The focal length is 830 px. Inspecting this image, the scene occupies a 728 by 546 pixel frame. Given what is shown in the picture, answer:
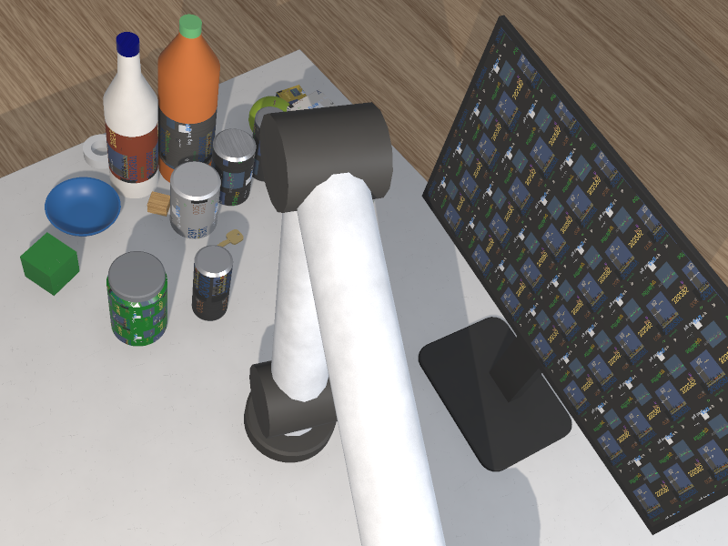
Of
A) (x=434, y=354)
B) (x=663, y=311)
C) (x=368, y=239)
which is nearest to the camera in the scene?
(x=368, y=239)

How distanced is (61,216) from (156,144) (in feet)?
0.611

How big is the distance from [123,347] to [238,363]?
0.546 ft

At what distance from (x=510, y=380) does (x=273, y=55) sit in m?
1.715

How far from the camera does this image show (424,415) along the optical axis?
4.036 feet

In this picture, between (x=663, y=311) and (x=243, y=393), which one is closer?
(x=663, y=311)

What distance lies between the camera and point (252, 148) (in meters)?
1.274

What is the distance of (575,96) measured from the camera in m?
2.821

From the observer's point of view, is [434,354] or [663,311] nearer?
[663,311]

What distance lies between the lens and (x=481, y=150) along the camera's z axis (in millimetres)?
1085

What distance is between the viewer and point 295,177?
2.528ft

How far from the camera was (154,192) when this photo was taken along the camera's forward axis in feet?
4.317

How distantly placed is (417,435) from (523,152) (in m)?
0.418

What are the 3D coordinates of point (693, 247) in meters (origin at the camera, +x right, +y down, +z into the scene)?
(0.333, -0.025, 0.836)

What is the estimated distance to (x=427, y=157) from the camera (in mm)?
2536

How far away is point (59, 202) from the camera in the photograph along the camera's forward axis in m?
1.283

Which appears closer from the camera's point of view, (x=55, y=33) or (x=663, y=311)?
(x=663, y=311)

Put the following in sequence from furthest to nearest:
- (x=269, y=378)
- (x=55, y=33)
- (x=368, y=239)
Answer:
(x=55, y=33), (x=269, y=378), (x=368, y=239)

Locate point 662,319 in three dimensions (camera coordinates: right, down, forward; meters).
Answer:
(0.325, 0.051, 0.900)

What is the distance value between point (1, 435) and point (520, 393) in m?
0.729

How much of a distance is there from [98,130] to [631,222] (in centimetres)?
181.4

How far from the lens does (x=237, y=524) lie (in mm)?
1092

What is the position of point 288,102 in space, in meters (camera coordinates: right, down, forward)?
(-0.134, -0.300, 1.457)
